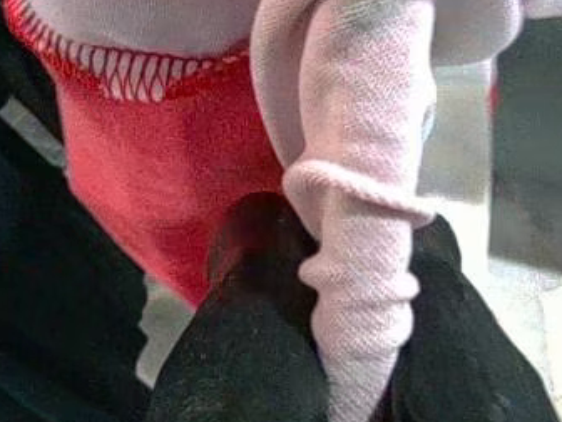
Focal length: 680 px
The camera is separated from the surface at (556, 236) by 859 millimeters.
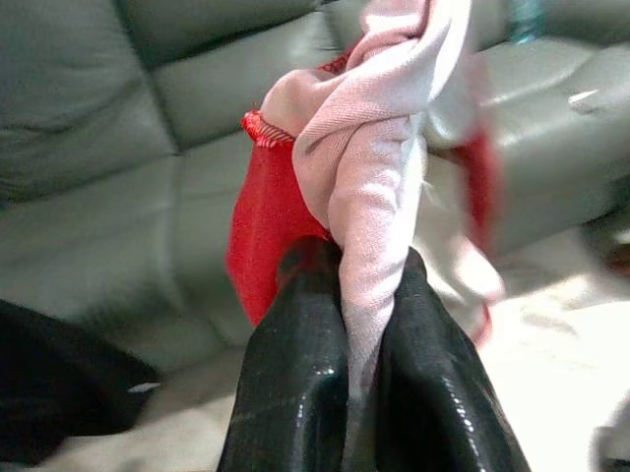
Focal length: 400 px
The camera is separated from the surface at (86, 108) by 956 millimeters.
